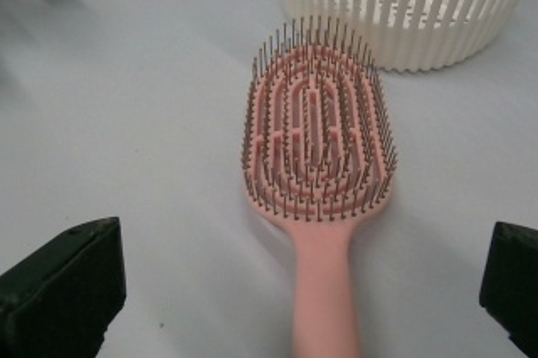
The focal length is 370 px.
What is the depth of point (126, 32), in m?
0.271
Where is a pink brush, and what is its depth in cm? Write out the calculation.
Location: (318, 160)
Edge pixels: (256, 210), (380, 210)
Size in pixels = 380 − 256 = 124 px
Real size ≈ 5.4 cm
Depth = focal length × real size ÷ size in pixels = 370 × 5.4 ÷ 124 = 16.1 cm
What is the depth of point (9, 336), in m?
0.054
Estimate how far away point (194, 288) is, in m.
0.161
